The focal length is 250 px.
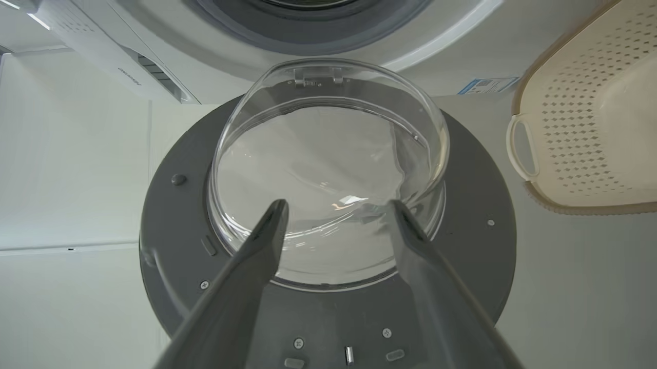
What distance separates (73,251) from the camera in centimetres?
65.9

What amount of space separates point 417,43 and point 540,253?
0.47 meters

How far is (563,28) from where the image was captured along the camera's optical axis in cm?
27.6

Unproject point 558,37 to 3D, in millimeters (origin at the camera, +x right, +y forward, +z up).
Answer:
(277, 288, 199)

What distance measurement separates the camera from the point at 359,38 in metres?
0.32

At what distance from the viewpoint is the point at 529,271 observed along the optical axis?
510 mm

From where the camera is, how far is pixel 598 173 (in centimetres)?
31.3

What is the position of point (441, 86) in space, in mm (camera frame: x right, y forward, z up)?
(181, 400, 185)

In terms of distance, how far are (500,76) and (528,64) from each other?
1.44 inches

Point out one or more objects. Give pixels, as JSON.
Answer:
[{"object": "basket", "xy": [590, 127]}]

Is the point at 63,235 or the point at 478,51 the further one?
the point at 63,235

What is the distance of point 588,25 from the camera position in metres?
0.27

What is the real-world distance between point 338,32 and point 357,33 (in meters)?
0.02

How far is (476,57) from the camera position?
33.2 centimetres

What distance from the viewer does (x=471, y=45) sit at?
0.32 metres

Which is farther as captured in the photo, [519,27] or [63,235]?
[63,235]

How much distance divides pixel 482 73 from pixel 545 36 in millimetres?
83
